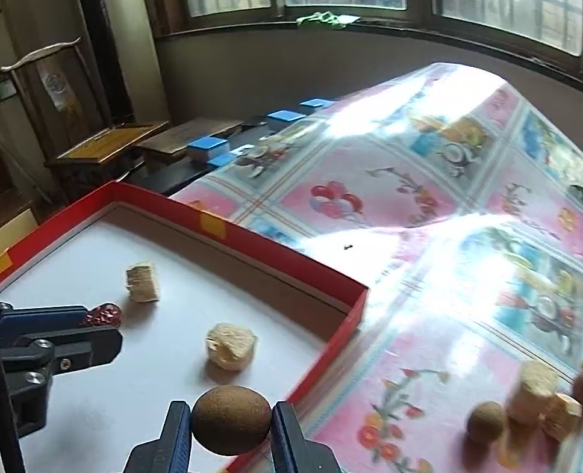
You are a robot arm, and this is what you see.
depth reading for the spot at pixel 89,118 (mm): 1561
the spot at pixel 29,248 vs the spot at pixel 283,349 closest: spot at pixel 283,349
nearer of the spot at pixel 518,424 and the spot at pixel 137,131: spot at pixel 518,424
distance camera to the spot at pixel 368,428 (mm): 171
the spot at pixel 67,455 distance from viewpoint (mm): 143
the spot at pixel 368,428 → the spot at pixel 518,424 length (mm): 94
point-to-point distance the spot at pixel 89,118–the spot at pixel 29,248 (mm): 1602
